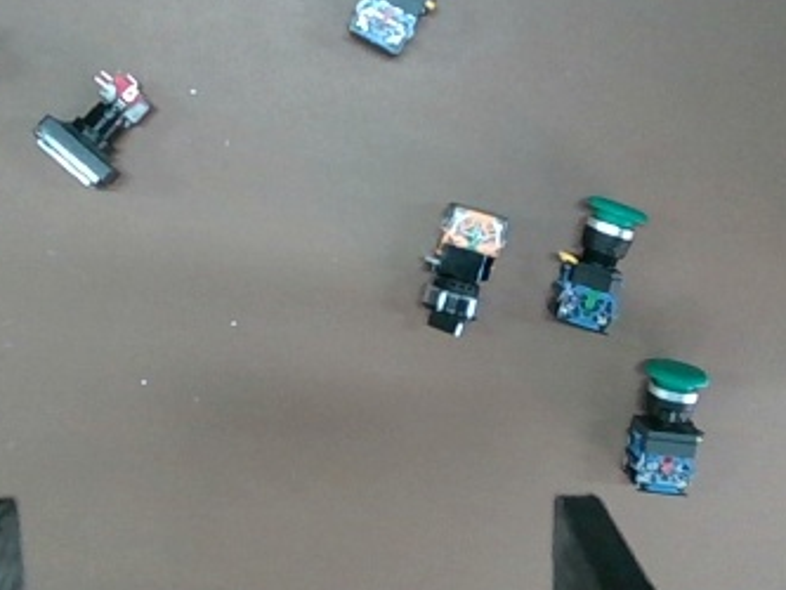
After a 7 inches push forward along its pointing axis, is the end effector still shy of the green-capped push buttons at pixel (595,265)?
Answer: Yes
Identify whether the green-capped push buttons at pixel (595,265) is left or right of the gripper in the image.
Answer: right
